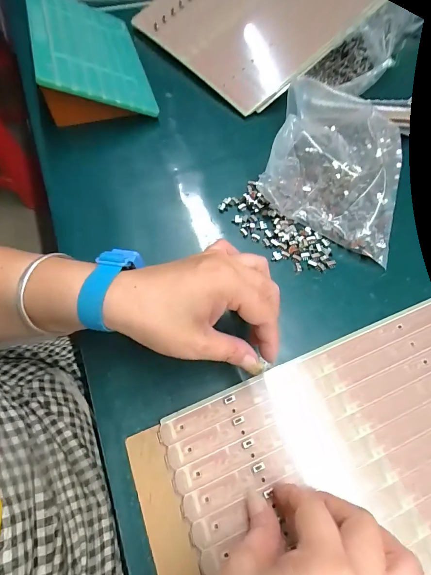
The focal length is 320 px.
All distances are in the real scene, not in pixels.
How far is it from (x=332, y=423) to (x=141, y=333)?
16.6cm

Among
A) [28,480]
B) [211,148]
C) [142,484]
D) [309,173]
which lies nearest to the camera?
[28,480]

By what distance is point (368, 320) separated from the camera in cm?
29.5

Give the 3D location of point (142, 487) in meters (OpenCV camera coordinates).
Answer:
(-0.054, 0.148, 0.236)

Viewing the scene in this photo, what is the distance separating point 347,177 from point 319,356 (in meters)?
0.217

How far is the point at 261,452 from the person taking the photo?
0.241 meters

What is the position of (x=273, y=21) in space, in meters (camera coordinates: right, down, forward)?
(0.097, -0.449, 0.538)

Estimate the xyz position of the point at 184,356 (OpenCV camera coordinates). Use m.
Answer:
(-0.021, 0.047, 0.215)

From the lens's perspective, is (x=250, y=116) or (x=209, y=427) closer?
(x=209, y=427)

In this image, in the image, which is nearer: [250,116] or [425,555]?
[425,555]

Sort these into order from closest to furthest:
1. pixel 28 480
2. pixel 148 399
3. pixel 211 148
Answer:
pixel 28 480, pixel 148 399, pixel 211 148

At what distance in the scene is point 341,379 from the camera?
0.266 meters

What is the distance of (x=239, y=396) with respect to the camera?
259 mm

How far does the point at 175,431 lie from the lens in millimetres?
248

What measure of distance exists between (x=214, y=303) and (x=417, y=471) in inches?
7.84

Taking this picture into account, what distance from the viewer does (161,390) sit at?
269mm

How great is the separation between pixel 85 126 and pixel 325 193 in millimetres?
313

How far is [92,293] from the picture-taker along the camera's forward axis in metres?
0.209

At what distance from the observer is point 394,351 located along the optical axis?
11.03 inches

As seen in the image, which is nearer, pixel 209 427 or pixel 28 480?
pixel 28 480

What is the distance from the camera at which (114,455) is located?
0.807ft

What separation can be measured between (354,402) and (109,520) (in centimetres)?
22.1

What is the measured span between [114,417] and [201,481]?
84 millimetres
